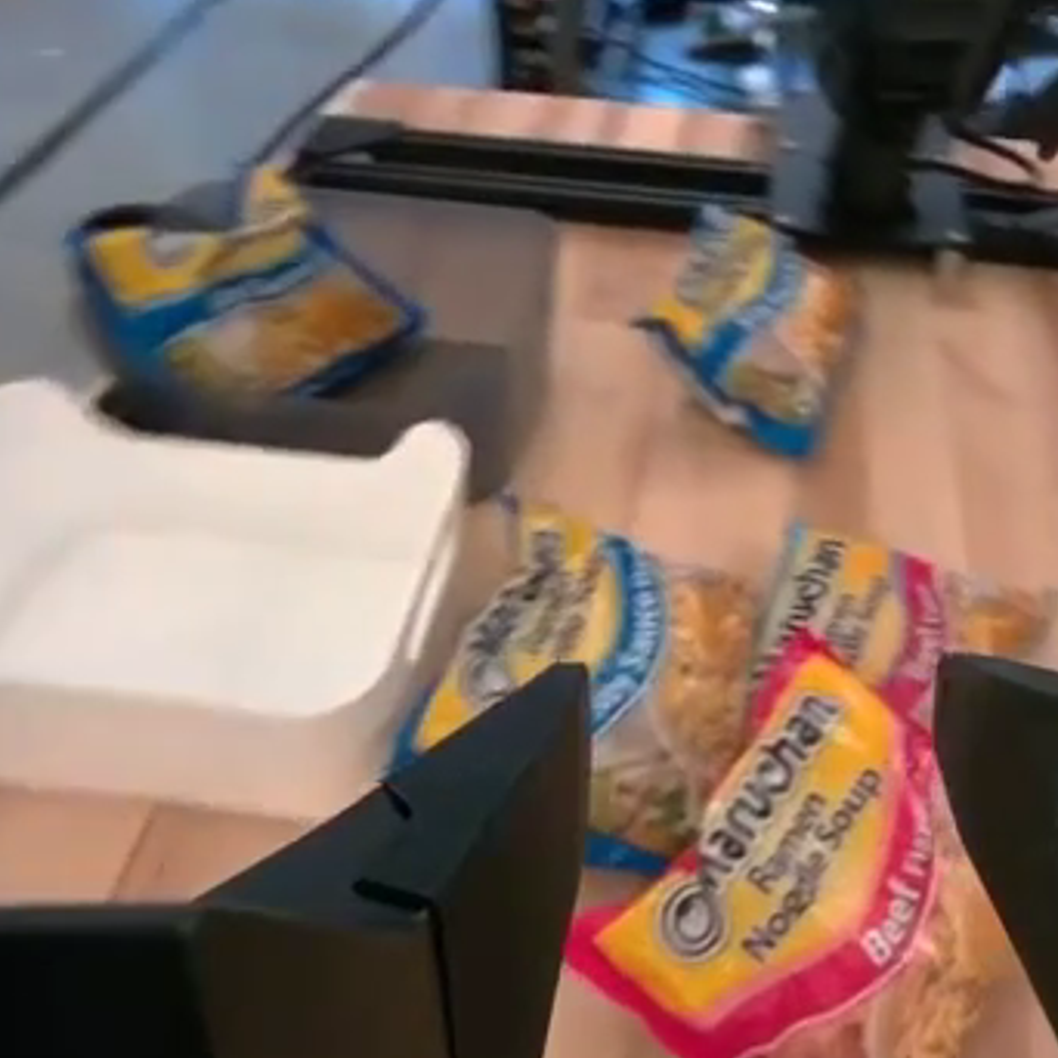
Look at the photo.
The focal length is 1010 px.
### Let's figure out how wide the beef packet at (753, 323) is. In inches, please. Format: JSON
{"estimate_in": 3.8}

### How much distance separates the camera from the red Maruchan noodle packet at (805, 957), in inches? Format: JSON
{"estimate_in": 11.0}

### Need to know the nearer one: the beef packet at (753, 323) or the white plastic bin at (146, 635). Format: JSON
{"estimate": "white plastic bin"}

